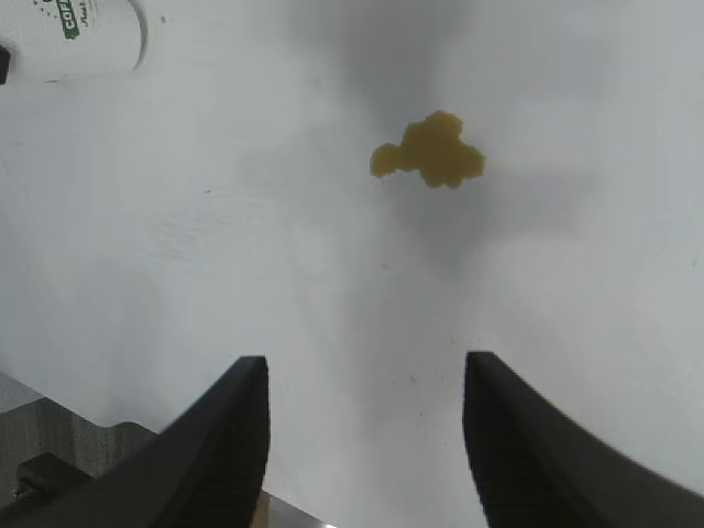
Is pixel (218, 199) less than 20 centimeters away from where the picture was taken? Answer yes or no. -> No.
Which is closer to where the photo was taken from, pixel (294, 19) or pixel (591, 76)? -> Pixel (591, 76).
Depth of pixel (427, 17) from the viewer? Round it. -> 30 centimeters.
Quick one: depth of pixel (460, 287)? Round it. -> 30 centimeters.
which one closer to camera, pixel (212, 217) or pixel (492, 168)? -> Pixel (492, 168).
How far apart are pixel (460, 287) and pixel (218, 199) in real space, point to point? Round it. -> 18 centimeters.
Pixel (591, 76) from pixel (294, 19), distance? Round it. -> 17 centimeters.
